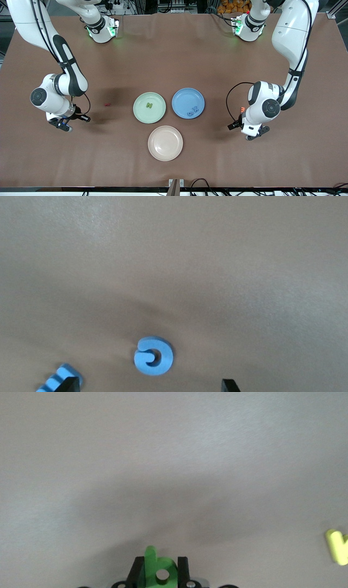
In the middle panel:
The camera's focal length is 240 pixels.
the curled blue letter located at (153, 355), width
Roughly 3.3 centimetres.

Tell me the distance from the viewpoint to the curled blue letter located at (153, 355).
Its depth is about 20.5 centimetres.

